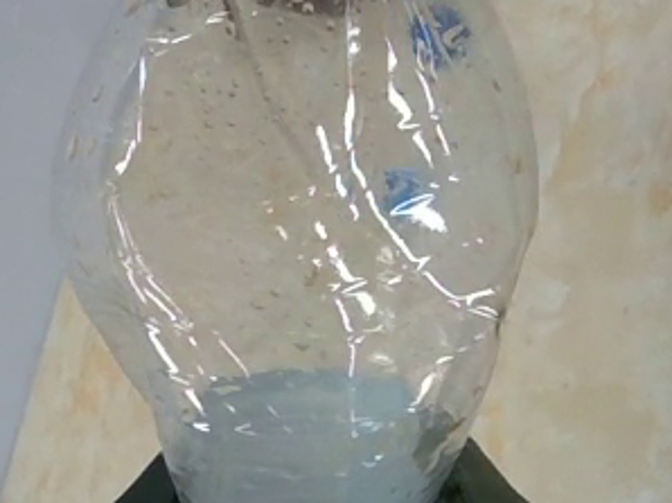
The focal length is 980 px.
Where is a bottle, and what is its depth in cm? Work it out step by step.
Location: (294, 177)
Edge pixels: (89, 311), (504, 311)
Size in pixels = 504 - 89 = 415 px
Physical size ≈ 4.1 cm
Depth = focal length * physical size / size in pixels = 980 * 4.1 / 415 = 9.7 cm
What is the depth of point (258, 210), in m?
0.09
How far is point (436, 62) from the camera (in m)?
0.10
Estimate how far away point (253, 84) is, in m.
0.09
